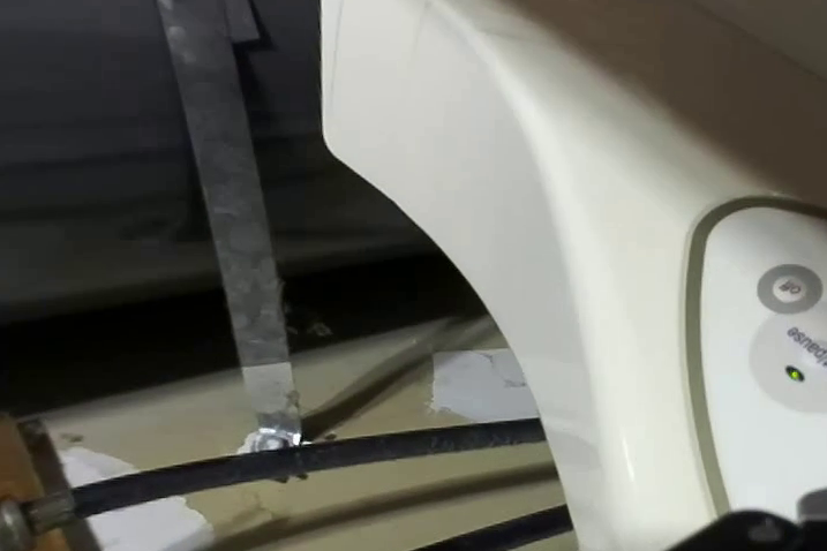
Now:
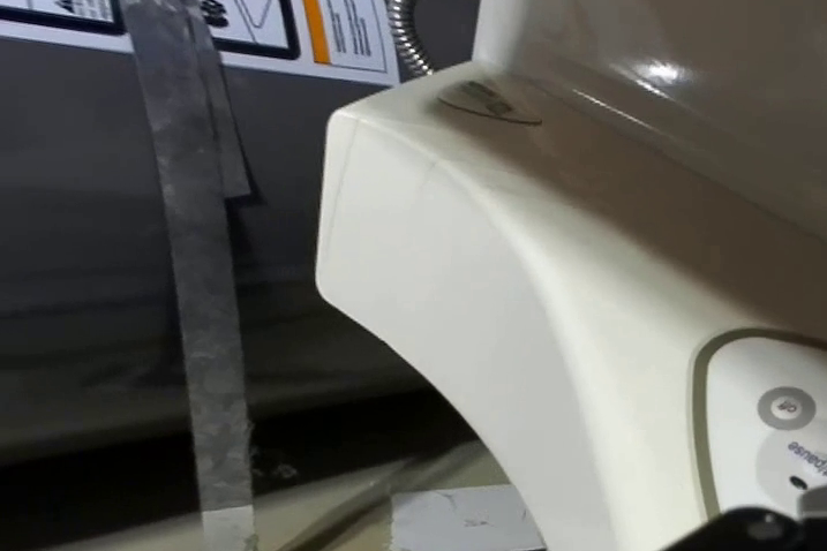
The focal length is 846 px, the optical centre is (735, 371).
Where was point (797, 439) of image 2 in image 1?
[798, 325]
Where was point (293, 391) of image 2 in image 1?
[327, 249]
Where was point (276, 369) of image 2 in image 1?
[312, 224]
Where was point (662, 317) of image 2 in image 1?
[662, 183]
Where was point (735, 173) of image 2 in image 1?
[758, 16]
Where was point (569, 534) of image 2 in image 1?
[560, 415]
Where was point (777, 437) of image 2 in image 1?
[777, 321]
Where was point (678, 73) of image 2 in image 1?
out of view
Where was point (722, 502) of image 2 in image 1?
[710, 395]
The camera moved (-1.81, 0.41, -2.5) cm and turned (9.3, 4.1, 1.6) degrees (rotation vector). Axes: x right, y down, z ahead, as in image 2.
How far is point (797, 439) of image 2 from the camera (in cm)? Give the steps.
Same point in image 1: (798, 325)
Lens distortion: small
Without the rotation = (798, 325) rotated by (-9.3, -4.1, -1.6) degrees = (738, 462)
Shift in x = 738 - 797 = -59 px
Pixels from centre = 738 - 735 = 3 px
Depth = (focal length · move right - pixels from centre · move ahead) / shift = (846 · (-1.81) - 3 · (-2.5)) / (-59) = (-1531.26 - (-7.5)) / (-59) = -1523.76 / (-59) = 25.8 cm
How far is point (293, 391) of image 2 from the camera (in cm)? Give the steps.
Same point in image 1: (327, 249)
Lens distortion: small
Without the rotation = (327, 249) rotated by (-9.3, -4.1, -1.6) degrees = (252, 398)
Shift in x = 252 - 293 = -41 px
Pixels from centre = 252 - 735 = -483 px
Depth = (focal length · move right - pixels from centre · move ahead) / shift = (846 · (-1.81) - (-483) · (-2.5)) / (-41) = (-1531.26 - 1207.5) / (-41) = -2738.76 / (-41) = 66.8 cm
